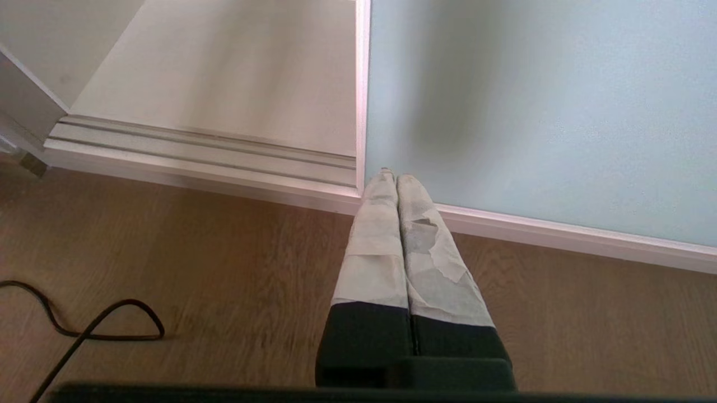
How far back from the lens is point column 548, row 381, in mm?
668mm

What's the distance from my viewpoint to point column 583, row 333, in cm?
71.2cm

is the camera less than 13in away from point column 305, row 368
Nope

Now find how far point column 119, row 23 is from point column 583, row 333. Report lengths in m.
1.253m

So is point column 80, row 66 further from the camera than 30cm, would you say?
Yep

